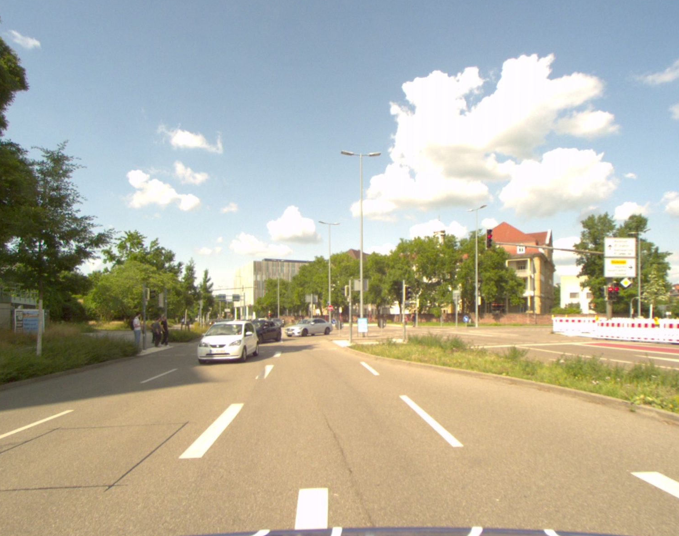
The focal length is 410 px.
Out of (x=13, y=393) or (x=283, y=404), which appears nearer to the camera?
(x=283, y=404)

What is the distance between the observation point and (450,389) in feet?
28.5

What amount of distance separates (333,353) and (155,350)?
10.4 m

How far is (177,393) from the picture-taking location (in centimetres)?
931

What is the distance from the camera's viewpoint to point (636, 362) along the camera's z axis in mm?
13260

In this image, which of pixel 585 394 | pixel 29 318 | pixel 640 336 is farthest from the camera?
pixel 29 318

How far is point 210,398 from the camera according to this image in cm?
851

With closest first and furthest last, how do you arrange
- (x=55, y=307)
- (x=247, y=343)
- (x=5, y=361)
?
1. (x=5, y=361)
2. (x=247, y=343)
3. (x=55, y=307)

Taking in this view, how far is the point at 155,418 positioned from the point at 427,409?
4.74m

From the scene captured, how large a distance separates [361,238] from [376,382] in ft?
59.7

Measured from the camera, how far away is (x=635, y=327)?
21.8 m

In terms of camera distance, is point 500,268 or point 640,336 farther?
point 500,268

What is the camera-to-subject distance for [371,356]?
14727 mm

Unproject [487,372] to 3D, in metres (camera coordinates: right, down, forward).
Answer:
(3.53, 2.51, 9.62)

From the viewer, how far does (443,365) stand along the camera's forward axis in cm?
1157

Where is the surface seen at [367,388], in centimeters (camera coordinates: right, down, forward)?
(64, 278, 921)

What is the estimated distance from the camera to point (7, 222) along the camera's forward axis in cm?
1277

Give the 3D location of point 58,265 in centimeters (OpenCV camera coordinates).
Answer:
(-835, -2, 1237)

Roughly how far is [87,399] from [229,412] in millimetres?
3912

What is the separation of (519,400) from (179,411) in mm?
6310

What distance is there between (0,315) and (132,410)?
79.3 ft

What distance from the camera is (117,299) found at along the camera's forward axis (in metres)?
45.4
